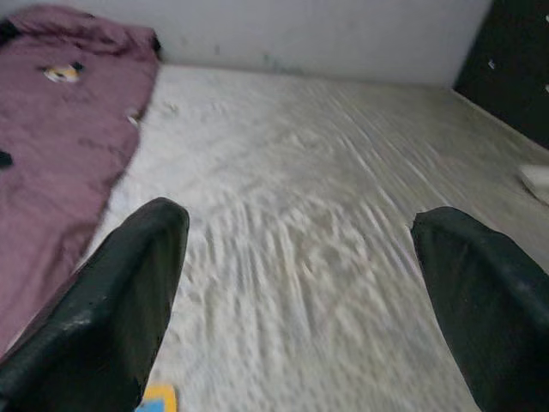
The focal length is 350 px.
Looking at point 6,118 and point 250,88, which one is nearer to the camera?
point 6,118

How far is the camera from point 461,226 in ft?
0.275

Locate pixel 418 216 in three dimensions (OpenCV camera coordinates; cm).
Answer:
(4.2, 0.4, 10.4)

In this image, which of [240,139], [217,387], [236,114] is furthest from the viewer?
[236,114]

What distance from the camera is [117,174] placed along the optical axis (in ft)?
2.227

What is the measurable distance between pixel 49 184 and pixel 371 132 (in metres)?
0.821

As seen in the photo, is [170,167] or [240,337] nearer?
[240,337]

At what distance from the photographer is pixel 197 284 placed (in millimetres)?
519

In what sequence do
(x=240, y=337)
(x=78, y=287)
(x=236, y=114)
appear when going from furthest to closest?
(x=236, y=114), (x=240, y=337), (x=78, y=287)

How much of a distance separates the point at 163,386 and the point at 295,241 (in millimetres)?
310

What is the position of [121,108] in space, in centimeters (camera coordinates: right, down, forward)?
(-38.7, -23.2, 85.7)

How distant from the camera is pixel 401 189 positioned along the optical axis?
814 millimetres

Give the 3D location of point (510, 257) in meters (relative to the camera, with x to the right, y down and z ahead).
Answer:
(0.047, 0.011, 0.070)

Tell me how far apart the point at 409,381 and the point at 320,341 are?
12.1 cm

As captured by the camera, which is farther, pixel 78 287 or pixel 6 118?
pixel 6 118

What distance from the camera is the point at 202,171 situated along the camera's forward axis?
750mm

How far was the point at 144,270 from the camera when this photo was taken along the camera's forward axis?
7.0cm

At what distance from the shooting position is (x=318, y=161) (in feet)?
2.802

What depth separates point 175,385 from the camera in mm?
404

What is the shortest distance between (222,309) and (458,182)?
695mm

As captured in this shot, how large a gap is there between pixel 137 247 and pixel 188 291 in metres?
0.465

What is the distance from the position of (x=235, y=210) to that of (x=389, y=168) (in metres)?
0.436

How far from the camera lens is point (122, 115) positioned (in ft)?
2.723
